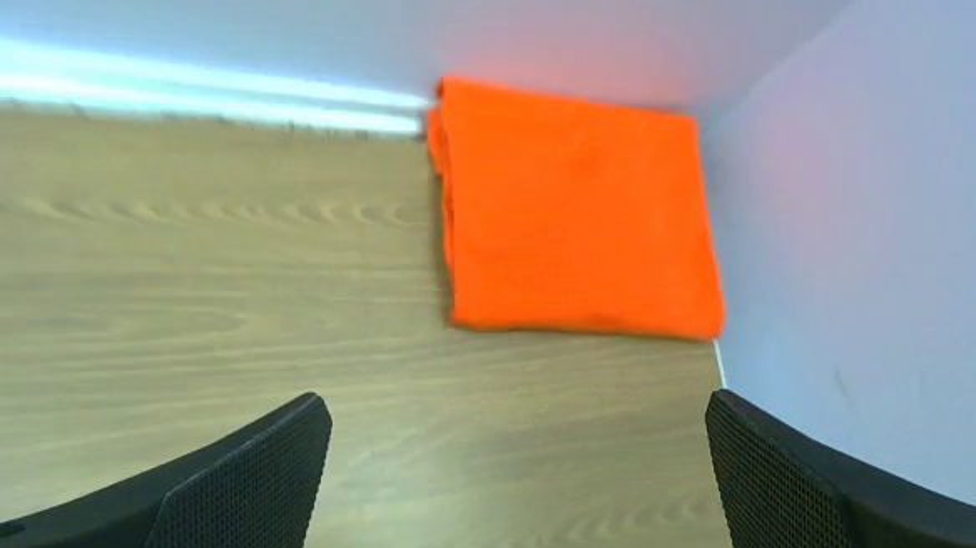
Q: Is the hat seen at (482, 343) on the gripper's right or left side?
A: No hat visible.
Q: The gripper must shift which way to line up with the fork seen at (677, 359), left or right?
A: No fork in view.
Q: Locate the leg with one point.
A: Leg not found.
